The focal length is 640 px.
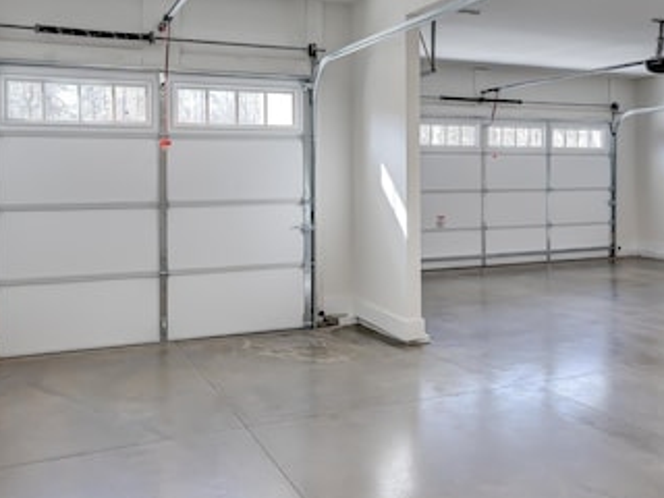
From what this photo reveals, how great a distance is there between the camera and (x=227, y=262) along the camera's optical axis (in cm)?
533

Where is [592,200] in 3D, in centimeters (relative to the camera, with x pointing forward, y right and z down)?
(973, 397, -77)

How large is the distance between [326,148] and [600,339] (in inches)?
107

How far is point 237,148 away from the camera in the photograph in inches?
208

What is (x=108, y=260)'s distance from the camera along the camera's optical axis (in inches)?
195

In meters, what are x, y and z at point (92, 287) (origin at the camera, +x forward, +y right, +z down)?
(4.93, -1.84, 0.28)

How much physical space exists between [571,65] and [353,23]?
167 inches

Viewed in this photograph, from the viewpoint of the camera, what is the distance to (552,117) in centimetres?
929

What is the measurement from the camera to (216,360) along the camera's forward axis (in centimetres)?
467

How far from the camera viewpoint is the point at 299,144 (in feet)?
17.9

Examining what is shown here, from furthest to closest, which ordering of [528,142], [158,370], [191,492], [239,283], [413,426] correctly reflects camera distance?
[528,142]
[239,283]
[158,370]
[413,426]
[191,492]

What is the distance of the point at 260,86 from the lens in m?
5.30

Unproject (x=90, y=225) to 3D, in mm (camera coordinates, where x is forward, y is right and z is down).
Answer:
(4883, -1857, -194)

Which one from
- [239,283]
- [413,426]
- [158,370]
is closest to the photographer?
[413,426]

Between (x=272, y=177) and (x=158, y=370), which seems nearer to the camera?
(x=158, y=370)

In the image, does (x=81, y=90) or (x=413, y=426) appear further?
(x=81, y=90)

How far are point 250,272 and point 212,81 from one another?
1.62m

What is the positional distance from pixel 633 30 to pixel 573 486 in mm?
5099

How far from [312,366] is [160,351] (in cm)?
121

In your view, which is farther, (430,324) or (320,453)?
(430,324)

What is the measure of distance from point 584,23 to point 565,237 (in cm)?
423

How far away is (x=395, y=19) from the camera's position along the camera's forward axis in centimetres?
477

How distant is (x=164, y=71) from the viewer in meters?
4.93
